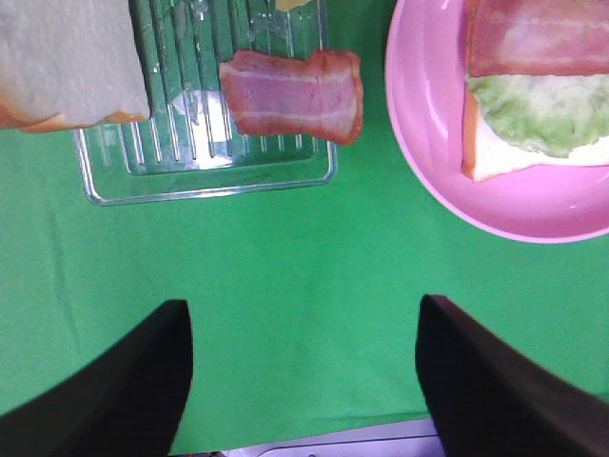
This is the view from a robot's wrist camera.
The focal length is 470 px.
how much further forward from fingertips to the sandwich seen at (536, 52)
A: 32.4 cm B: 16.9 cm
-> B
Would the hand remain short of the plate seen at (542, 204) following a 40 cm forward move along its axis?
A: No B: Yes
-> A
Must the end effector translate rightward to align with the plate seen at (542, 204)?
A: Yes B: No
-> A
Give the lateral move that would center the gripper on the sandwich seen at (536, 52).
A: right 13.0 cm B: left 13.0 cm
-> A
From the jaws, how far left or right is the green cloth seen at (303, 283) in centimetres?
-> right 0.3 cm
How far to go forward till I'm level with the green cloth?
A: 10.5 cm B: 3.6 cm C: 6.2 cm D: 17.9 cm
-> D
